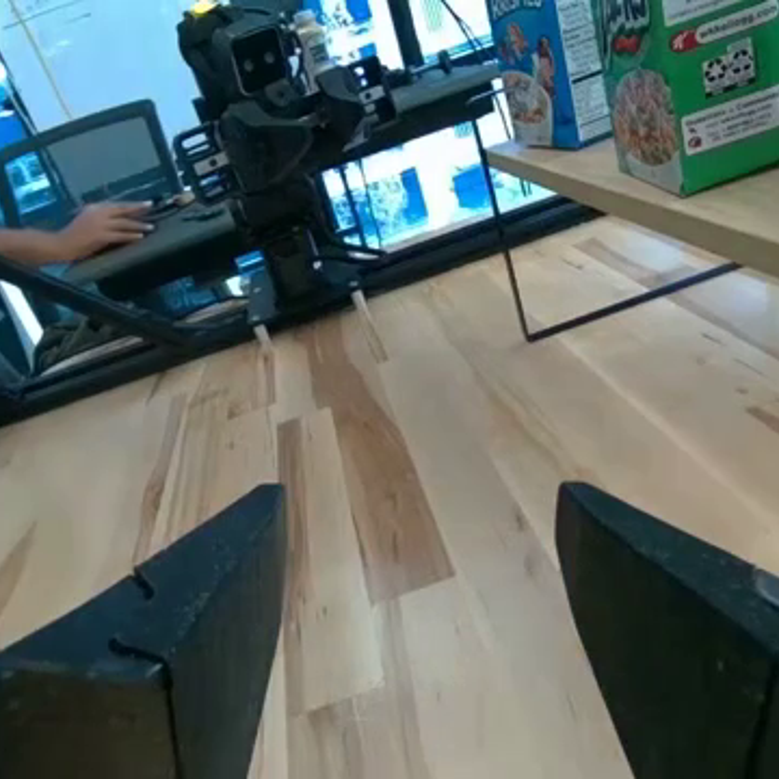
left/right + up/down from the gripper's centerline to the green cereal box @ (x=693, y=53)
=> Right 0.101 meters / up 0.080 meters.
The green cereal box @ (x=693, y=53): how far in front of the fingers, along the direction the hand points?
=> Around 0.166 meters.
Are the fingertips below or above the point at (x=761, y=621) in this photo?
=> Above.
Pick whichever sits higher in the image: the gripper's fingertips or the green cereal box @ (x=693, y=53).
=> The green cereal box @ (x=693, y=53).
